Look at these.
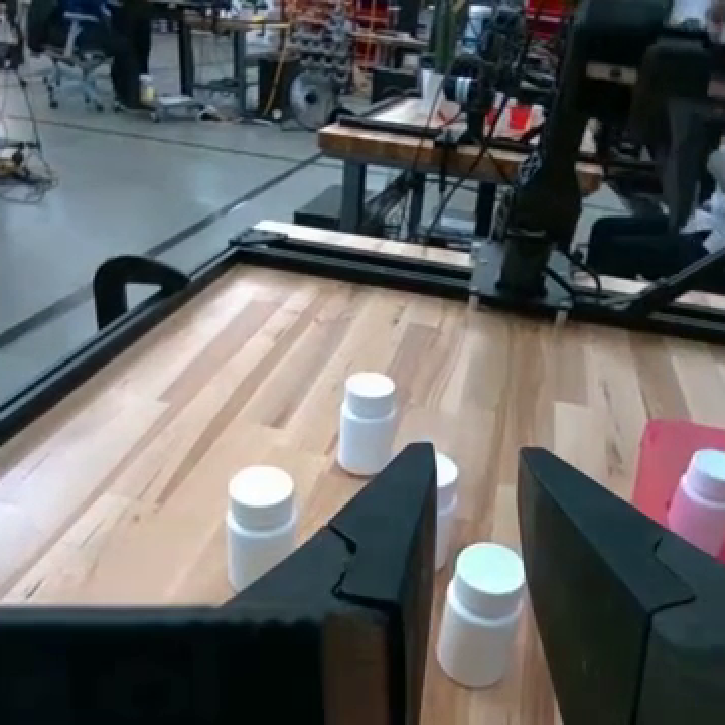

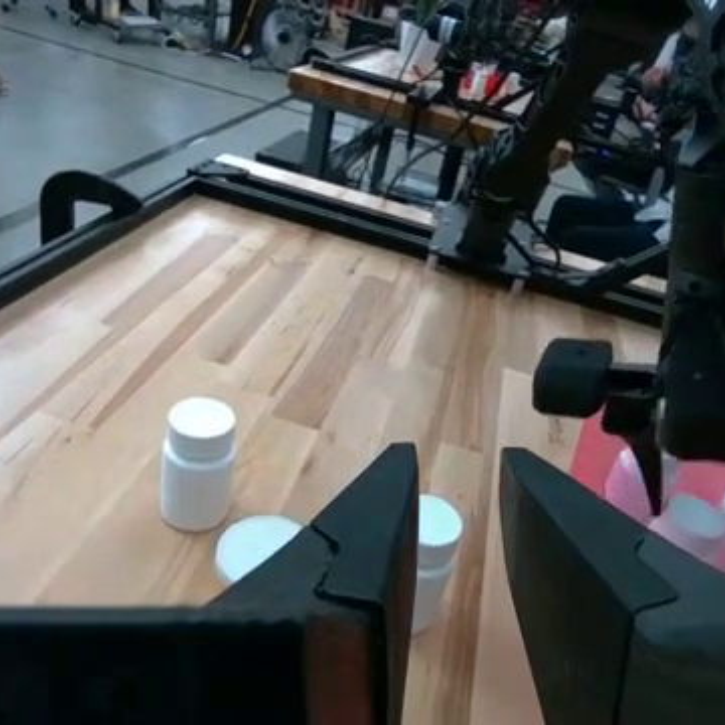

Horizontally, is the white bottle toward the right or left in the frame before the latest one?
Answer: Right
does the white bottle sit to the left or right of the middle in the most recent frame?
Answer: Left
